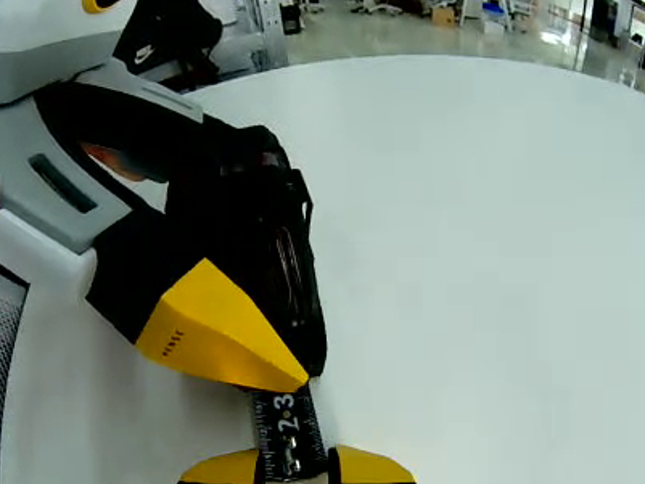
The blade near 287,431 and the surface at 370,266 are 4 in apart.
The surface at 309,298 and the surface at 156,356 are 2 in apart.
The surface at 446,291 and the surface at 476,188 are 3 in apart.
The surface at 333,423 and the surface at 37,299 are 9 in apart.
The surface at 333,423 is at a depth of 5 in.
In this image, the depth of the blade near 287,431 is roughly 4 in.
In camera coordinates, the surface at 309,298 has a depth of 5 in.
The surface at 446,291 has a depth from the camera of 6 in.
